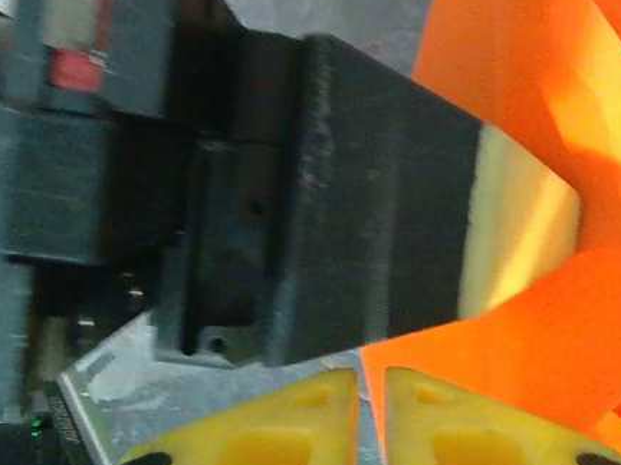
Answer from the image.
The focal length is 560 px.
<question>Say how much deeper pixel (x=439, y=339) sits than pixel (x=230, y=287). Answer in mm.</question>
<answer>Pixel (x=439, y=339) is 40 mm farther back.</answer>
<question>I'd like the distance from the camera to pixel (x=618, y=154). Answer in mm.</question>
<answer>Depth: 111 mm.</answer>
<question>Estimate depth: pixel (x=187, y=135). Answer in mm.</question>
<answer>It's roughly 98 mm from the lens.</answer>
